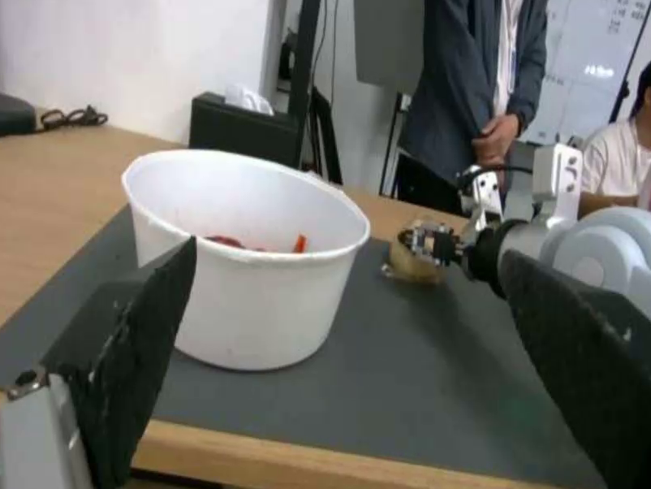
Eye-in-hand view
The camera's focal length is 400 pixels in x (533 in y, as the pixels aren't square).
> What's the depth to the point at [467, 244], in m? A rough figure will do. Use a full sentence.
The distance between the lens and the point at [467, 244] is 0.47 m.
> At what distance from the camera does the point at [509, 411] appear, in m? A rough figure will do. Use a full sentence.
The estimated depth of the point at [509, 411] from the camera is 0.37 m.
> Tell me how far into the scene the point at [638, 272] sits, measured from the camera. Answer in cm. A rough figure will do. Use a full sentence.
The range from the camera to the point at [638, 272] is 29 cm.
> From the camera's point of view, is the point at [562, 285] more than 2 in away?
yes
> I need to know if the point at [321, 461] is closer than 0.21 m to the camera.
no
